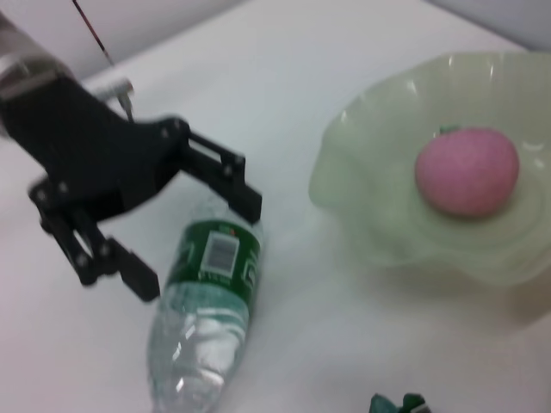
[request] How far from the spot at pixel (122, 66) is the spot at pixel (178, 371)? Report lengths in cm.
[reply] 51 cm
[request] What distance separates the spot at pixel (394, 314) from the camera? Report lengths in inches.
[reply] 13 in
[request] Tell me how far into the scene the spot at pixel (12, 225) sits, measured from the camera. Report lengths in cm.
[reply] 52 cm
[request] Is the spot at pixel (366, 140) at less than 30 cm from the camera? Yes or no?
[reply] no
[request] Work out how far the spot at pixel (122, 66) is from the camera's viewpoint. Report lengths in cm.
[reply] 70 cm
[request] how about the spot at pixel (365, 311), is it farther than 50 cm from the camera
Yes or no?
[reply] no
